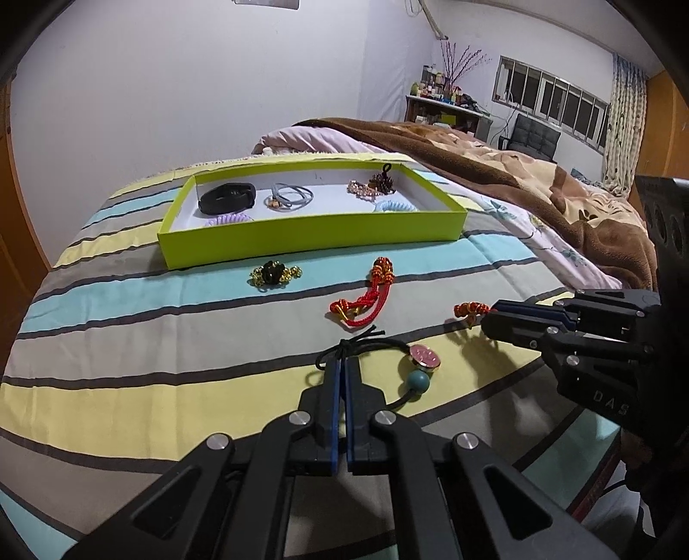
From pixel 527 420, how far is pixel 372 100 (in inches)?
85.66

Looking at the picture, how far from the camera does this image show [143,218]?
0.247 meters

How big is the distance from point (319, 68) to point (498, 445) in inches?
70.82

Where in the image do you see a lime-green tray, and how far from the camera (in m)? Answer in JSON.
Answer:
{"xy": [310, 241], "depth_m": 0.205}

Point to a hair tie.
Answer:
[370,342]

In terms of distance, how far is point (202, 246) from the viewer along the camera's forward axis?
0.179 metres

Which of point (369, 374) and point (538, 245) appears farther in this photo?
point (538, 245)

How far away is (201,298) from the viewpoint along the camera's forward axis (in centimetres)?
16.7

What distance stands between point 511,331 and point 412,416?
0.077 metres

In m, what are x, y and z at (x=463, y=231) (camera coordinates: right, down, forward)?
(0.136, -0.072, 0.266)

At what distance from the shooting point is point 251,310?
165mm

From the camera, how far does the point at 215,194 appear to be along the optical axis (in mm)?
269

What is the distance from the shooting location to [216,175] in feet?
0.893

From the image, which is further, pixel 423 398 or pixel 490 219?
pixel 490 219

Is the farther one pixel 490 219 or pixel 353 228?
pixel 490 219

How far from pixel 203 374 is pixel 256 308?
5.6 cm

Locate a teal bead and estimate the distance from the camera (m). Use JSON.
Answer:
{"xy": [418, 381], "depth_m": 0.129}

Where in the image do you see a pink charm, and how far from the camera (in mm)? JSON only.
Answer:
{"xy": [424, 357], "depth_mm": 140}

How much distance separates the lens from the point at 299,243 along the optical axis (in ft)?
0.670

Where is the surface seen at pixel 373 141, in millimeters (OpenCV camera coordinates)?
(88, -412, 619)

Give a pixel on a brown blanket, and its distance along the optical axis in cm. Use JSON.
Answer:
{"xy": [538, 181], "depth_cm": 72.1}

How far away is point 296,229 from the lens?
19.4 centimetres
